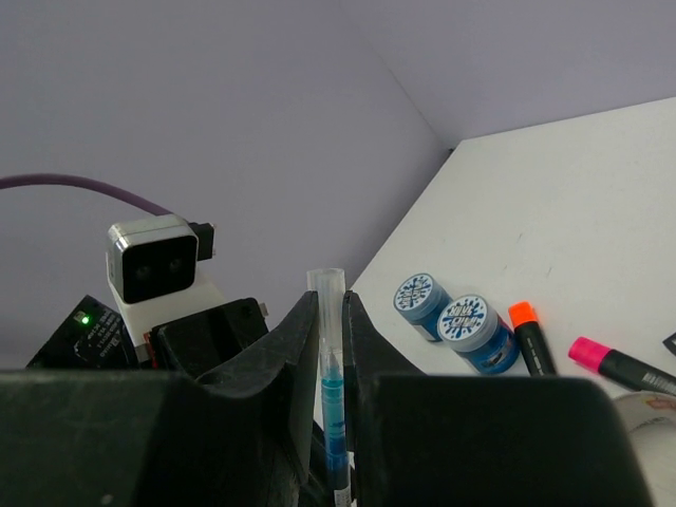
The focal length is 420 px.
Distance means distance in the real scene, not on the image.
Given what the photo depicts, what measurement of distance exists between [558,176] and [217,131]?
1.813 ft

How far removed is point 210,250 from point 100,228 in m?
0.47

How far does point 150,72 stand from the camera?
64.9cm

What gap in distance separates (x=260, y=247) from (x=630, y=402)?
1.948 feet

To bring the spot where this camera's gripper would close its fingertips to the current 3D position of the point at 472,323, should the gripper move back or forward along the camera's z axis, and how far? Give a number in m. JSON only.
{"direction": "forward", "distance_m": 0.285}

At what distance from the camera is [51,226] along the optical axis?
1.935 ft

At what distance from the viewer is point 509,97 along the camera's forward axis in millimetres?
737

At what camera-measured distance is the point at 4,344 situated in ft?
1.87

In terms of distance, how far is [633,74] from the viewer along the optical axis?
573 mm

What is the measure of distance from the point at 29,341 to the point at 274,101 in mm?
541

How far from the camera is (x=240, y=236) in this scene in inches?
29.10

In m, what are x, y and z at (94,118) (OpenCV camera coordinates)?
(-0.379, -0.197, 0.615)

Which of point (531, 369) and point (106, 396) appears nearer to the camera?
point (106, 396)

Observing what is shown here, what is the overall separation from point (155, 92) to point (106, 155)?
0.13 metres

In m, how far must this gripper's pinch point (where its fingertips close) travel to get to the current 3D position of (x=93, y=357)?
0.19

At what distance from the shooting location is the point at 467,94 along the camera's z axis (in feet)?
2.61

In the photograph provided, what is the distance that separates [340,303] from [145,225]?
137 mm

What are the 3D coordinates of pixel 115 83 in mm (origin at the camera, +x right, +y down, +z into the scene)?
(-354, -254, 626)

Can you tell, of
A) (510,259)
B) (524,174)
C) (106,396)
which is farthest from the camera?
(524,174)

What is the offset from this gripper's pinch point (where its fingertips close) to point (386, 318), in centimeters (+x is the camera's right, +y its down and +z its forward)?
(6.7, 8.9, 50.9)

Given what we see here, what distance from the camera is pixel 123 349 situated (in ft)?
0.88

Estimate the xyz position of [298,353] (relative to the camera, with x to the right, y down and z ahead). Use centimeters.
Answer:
(-1.1, 2.3, 9.4)

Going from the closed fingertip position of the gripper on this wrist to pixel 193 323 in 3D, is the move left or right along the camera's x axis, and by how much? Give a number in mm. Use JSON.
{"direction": "left", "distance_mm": 76}

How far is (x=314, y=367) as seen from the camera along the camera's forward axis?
0.13 m

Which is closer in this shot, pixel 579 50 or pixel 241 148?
pixel 579 50

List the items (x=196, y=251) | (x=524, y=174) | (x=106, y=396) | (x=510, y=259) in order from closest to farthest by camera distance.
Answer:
(x=106, y=396), (x=196, y=251), (x=510, y=259), (x=524, y=174)

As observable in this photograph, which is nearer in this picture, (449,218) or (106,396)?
(106,396)
